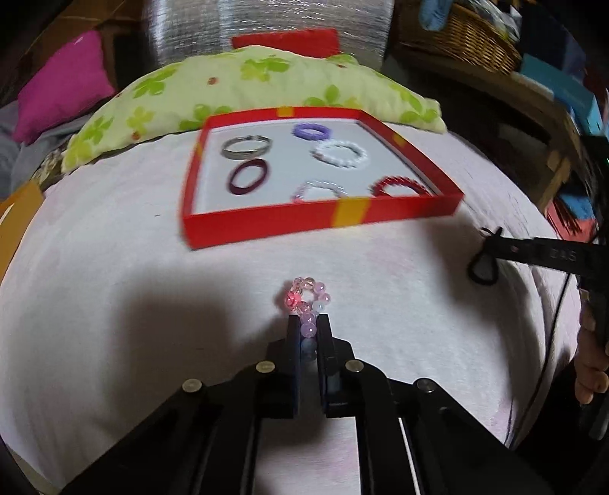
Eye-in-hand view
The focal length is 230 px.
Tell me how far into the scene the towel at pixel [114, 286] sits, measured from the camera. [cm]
14.0 cm from the camera.
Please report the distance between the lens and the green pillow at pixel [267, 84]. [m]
0.330 m or so.
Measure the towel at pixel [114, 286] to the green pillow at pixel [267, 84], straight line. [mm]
Looks like 399 mm.
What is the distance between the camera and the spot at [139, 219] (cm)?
Somewhere near 18.6 cm.
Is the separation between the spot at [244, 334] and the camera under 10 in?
Yes.
